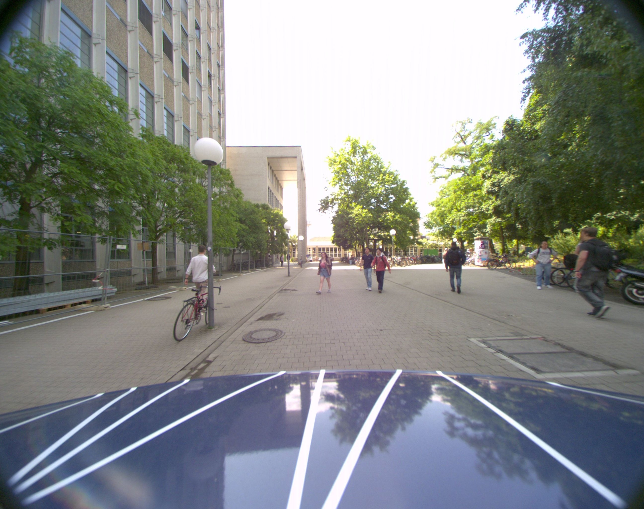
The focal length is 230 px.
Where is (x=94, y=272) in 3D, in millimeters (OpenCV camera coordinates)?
(-14531, 982, 14331)

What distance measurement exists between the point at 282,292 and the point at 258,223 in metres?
13.6

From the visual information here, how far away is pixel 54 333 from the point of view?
474cm

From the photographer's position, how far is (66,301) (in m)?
6.23

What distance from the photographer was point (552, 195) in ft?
23.2

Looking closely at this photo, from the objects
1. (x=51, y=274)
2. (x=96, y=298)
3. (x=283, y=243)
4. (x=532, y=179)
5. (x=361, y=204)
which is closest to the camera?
(x=96, y=298)

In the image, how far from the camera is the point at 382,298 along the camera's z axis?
8.05 meters

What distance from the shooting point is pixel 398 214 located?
30156 millimetres

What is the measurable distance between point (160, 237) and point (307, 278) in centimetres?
882

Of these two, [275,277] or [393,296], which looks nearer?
[393,296]

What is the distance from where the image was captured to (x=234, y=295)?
30.4 ft

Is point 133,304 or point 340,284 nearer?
point 133,304

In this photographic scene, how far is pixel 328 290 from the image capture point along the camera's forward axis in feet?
29.9

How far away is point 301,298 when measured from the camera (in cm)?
879

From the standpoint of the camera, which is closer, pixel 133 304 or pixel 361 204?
pixel 133 304

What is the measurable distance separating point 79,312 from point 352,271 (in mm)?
16744

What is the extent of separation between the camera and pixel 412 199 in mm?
48440

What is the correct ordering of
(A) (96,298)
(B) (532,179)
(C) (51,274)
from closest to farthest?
1. (A) (96,298)
2. (B) (532,179)
3. (C) (51,274)

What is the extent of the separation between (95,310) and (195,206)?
5932mm

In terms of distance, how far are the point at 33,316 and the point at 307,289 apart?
27.6ft

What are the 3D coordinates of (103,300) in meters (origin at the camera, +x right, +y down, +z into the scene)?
(-7.12, 1.42, 7.33)

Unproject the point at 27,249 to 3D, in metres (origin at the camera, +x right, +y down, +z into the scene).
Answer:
(-7.26, -0.19, 5.56)

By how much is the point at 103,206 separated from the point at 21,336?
13.8 feet
